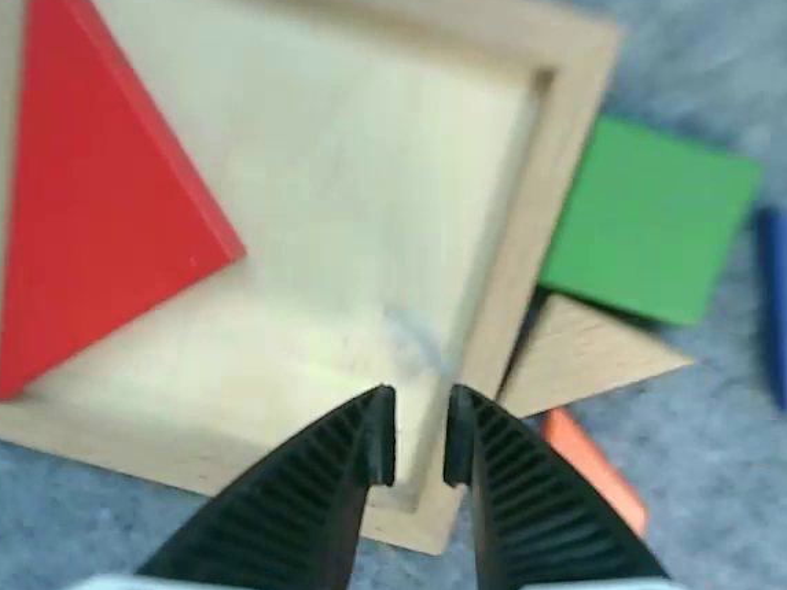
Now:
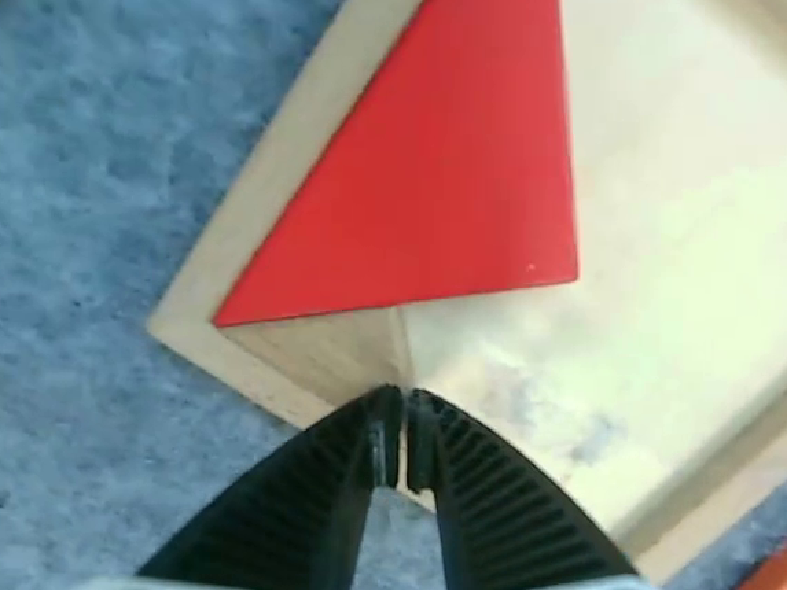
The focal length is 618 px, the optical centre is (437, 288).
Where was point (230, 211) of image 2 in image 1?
out of view
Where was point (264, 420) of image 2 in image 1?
[87, 471]
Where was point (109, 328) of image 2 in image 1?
out of view
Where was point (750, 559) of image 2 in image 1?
hidden
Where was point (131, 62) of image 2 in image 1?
out of view
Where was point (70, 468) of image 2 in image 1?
out of view
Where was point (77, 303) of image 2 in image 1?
out of view
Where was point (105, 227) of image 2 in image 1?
out of view
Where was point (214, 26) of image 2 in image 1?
out of view
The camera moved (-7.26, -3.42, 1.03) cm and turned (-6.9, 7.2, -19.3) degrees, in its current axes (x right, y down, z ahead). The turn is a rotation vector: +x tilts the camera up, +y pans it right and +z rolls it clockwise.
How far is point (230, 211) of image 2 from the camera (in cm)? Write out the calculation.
In image 1: out of view, so can't triangulate
Estimated depth ~ 10.4 cm
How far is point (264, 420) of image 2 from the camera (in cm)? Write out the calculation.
In image 1: (87, 471)
Lens distortion: small
Without the rotation = (87, 471) rotated by (6.9, -7.2, 19.3) degrees = (-48, 259)
Disparity in x = -48 - 264 = -312 px
Pixels from centre = -48 - 437 = -485 px
Depth = (focal length * move right - pixels from centre * move ahead) / disparity = (618 * (-7.26) - (-485) * 1.03) / (-312) = (-4486.68 - (-499.55)) / (-312) = -3987.13 / (-312) = 12.8 cm
